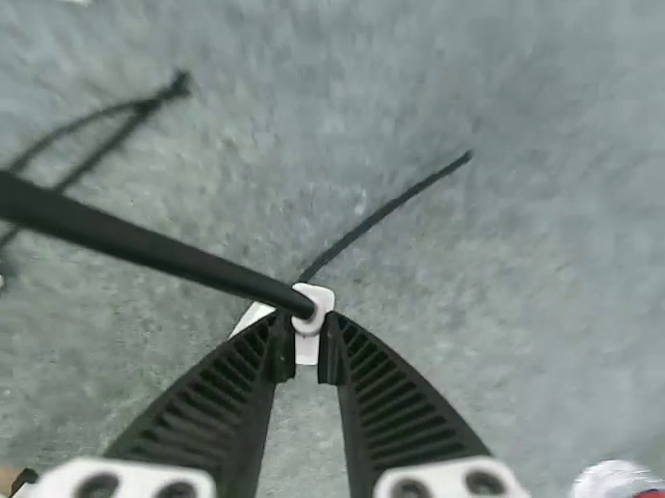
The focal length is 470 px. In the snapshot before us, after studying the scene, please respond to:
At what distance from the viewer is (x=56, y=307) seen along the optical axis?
23.8cm

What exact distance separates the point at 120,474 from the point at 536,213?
11.06 inches

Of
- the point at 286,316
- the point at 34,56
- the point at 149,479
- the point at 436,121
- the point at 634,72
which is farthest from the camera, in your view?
the point at 634,72

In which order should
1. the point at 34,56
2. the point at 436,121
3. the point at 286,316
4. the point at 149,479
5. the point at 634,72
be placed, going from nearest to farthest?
1. the point at 149,479
2. the point at 286,316
3. the point at 34,56
4. the point at 436,121
5. the point at 634,72

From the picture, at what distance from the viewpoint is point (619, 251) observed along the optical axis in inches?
12.38

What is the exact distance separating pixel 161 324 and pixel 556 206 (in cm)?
24.6

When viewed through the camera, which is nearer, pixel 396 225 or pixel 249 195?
pixel 249 195

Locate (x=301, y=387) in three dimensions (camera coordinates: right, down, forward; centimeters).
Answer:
(-2.4, 8.2, 27.8)

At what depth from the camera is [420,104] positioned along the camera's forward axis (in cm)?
26.6

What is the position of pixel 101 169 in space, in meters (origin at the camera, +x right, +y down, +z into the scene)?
(-0.119, -0.040, 0.232)

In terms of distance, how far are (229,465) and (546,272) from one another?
0.274 metres

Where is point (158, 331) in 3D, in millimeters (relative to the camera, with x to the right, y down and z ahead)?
(-99, 44, 252)

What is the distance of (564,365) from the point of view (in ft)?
1.051

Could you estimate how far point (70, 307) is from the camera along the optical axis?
0.785 ft

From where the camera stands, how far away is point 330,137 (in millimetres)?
257

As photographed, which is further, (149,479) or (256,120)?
(256,120)

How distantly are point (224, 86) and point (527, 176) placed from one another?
18.5 cm

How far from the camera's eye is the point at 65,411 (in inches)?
9.78

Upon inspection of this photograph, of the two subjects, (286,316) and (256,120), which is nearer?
(286,316)

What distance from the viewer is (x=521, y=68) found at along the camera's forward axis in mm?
278

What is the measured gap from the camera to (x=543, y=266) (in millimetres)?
303

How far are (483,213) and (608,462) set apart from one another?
0.712ft

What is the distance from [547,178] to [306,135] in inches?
6.04
